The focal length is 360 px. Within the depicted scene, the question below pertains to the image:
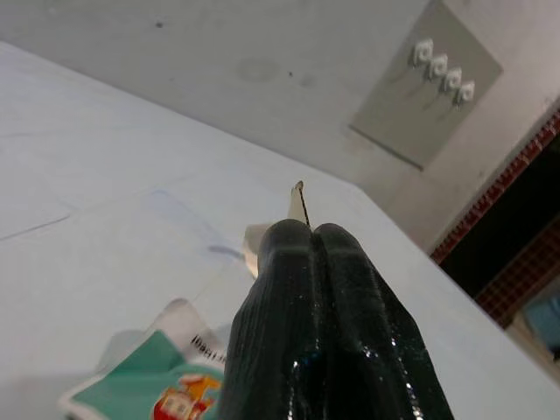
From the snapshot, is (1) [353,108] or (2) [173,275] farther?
(1) [353,108]

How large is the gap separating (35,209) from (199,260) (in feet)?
0.41

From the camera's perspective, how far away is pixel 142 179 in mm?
365

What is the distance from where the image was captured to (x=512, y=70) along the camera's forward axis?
0.89 meters

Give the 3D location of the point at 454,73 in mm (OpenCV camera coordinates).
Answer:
(404, -336, 846)

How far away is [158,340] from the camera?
19.2cm

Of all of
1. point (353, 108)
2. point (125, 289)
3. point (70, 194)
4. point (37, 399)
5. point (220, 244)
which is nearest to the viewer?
point (37, 399)

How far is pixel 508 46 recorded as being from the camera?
0.86 meters

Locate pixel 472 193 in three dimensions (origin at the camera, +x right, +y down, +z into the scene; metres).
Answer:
(0.570, -0.061, 1.084)

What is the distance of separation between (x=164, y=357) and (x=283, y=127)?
0.71 metres

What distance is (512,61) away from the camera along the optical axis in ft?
2.89

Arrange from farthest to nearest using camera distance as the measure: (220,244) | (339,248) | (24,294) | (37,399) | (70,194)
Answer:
(220,244), (70,194), (24,294), (37,399), (339,248)

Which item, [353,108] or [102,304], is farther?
[353,108]

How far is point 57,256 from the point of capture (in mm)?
224

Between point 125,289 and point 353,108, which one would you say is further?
point 353,108

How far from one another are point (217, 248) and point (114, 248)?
0.304 ft

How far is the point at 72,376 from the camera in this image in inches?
6.50

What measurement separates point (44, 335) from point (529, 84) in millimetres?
1149

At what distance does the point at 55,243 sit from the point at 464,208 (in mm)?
1125

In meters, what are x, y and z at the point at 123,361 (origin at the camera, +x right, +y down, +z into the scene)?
(-0.084, 0.076, 0.182)

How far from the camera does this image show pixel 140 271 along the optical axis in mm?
250

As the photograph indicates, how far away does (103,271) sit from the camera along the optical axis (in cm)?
23.3

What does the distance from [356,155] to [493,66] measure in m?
0.40
